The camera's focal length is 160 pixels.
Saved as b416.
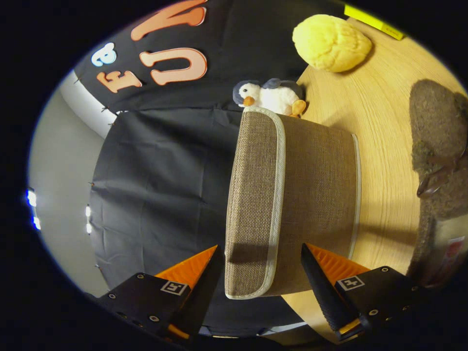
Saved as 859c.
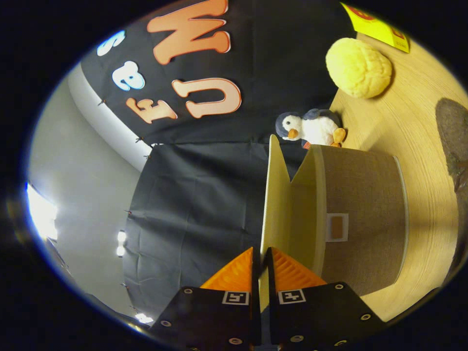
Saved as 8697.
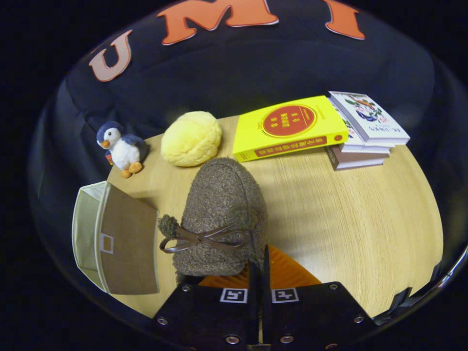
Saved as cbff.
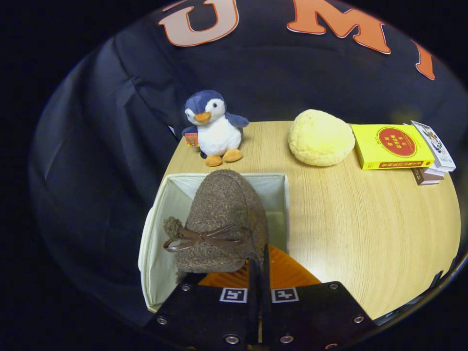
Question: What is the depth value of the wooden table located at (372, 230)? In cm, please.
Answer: 24.3

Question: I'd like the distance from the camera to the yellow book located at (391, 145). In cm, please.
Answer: 28.3

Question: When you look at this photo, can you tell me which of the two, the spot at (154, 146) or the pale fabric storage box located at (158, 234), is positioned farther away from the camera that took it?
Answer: spot at (154, 146)

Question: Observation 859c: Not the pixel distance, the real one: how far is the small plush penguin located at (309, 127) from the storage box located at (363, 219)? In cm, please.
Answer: 36.9

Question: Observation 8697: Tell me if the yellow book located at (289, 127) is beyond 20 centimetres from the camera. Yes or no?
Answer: yes

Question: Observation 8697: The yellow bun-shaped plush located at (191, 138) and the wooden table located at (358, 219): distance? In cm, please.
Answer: 40.8

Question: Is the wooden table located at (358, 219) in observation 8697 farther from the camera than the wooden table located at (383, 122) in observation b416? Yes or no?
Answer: yes

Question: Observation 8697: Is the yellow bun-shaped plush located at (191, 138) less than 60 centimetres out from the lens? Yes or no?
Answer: yes

